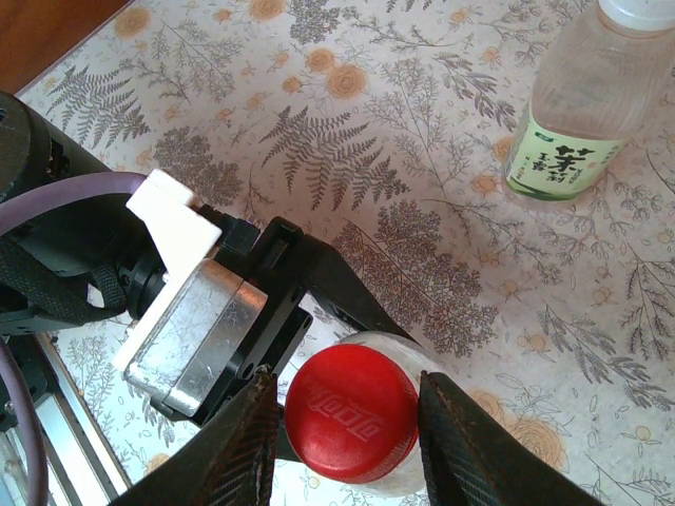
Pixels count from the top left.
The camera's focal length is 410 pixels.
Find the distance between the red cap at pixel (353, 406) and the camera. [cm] ~9.2 centimeters
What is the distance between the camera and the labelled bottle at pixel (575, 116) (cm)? ~22.1 centimeters
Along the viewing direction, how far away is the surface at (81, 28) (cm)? ~55.0 centimeters
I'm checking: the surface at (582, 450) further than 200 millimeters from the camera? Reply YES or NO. YES
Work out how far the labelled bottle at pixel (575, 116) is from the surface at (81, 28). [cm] ~62.4 centimeters
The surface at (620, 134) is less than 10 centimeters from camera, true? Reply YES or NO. NO
